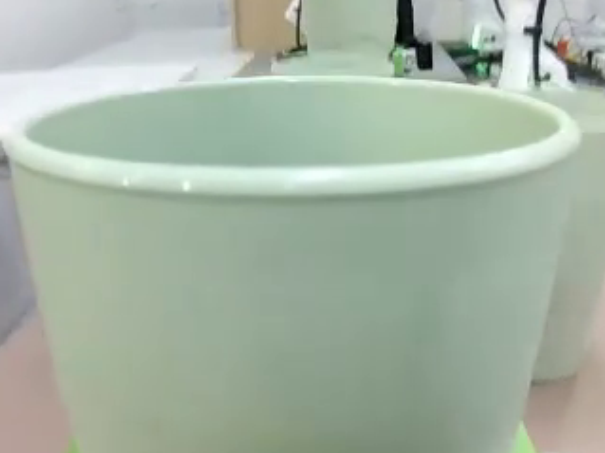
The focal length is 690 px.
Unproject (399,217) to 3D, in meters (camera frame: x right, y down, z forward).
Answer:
(0.009, -0.001, 0.061)

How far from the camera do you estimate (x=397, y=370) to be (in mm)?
69

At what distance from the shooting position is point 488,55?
2.459 metres

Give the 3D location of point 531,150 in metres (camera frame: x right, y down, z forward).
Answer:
(0.024, -0.008, 0.068)

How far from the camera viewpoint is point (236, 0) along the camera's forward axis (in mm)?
2257

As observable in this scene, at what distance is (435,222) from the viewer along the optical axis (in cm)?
6.3

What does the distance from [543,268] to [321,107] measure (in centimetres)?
6.4

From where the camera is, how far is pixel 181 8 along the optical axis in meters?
3.506

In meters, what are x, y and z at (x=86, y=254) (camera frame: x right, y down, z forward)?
(-0.022, 0.003, 0.067)

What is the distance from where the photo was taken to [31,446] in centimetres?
34.8

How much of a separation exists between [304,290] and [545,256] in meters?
0.032

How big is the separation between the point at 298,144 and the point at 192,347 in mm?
71

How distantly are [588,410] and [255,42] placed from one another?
2.119 metres

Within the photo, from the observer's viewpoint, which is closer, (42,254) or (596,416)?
(42,254)

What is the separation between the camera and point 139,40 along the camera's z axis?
9.640 ft

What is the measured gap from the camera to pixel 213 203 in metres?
0.060

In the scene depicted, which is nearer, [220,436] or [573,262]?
[220,436]

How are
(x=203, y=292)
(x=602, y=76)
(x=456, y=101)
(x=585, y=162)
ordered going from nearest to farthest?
(x=203, y=292)
(x=456, y=101)
(x=585, y=162)
(x=602, y=76)

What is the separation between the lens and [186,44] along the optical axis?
2.652m

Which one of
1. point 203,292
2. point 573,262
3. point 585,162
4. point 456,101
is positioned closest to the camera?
point 203,292

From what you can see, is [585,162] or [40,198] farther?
[585,162]

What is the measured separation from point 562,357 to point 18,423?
0.325 metres

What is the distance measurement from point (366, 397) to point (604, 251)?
341mm
